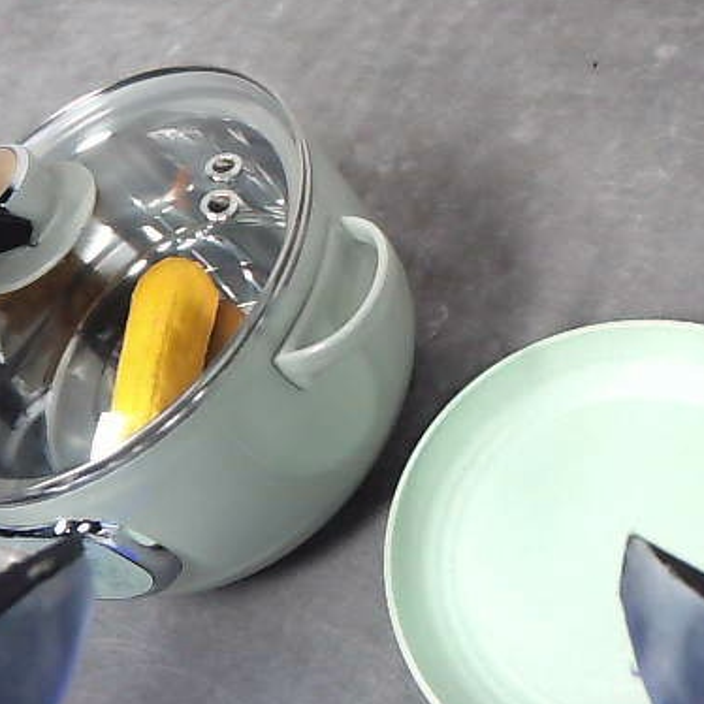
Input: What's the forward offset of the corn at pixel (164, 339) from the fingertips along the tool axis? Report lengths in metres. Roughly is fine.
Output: 0.28
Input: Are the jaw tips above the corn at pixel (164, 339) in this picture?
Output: no
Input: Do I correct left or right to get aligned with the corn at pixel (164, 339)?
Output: left
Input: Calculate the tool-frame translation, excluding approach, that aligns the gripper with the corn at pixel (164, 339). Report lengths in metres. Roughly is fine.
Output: 0.09 to the left and 0.05 down
